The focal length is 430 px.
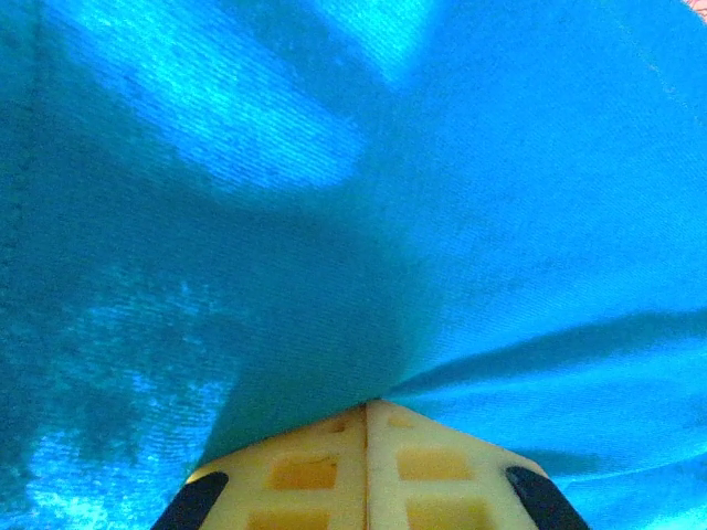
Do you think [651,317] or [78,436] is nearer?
[78,436]

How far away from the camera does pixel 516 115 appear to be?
0.278ft

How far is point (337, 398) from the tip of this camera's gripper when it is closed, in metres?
0.012

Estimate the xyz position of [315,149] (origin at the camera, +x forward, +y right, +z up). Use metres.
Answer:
(0.073, -0.007, 0.020)

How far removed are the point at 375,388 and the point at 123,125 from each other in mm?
65

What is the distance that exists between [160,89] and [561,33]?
0.240 ft

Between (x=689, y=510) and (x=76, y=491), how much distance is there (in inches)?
6.78

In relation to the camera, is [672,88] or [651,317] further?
[651,317]

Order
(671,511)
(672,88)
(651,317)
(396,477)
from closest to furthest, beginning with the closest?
(396,477) < (672,88) < (651,317) < (671,511)

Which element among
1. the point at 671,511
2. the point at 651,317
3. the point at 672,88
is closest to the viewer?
the point at 672,88

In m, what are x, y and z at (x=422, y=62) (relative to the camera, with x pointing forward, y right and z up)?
(0.075, 0.011, 0.036)

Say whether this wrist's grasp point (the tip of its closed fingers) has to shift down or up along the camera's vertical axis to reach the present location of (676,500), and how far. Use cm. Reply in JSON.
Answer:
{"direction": "down", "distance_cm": 4.1}

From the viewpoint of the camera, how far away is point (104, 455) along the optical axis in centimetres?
7.2

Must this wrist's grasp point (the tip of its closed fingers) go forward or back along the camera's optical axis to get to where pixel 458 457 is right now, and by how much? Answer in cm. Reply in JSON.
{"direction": "back", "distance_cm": 2.5}

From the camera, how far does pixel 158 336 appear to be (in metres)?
0.072

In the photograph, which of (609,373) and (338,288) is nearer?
(338,288)

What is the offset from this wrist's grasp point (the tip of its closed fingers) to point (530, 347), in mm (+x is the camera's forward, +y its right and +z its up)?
(8, 40, 15)

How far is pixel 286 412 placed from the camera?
8.2cm

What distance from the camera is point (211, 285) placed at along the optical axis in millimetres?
74

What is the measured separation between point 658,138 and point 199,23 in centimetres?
9.7

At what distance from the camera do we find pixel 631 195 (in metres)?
0.099

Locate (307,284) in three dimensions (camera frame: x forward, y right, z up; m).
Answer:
(0.079, -0.009, -0.003)

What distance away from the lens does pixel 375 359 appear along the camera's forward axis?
8.8 centimetres

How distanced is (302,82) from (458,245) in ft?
0.143

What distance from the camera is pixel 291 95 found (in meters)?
0.069

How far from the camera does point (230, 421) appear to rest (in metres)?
0.079

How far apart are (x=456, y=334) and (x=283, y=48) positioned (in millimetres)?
65
